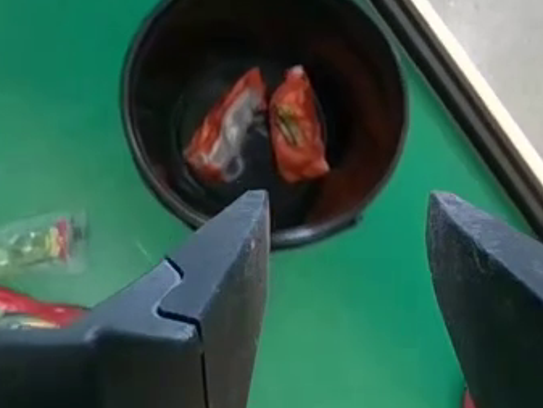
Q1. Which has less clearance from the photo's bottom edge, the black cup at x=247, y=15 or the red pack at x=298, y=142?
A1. The red pack

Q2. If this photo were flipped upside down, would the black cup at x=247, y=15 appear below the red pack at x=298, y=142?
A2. Yes

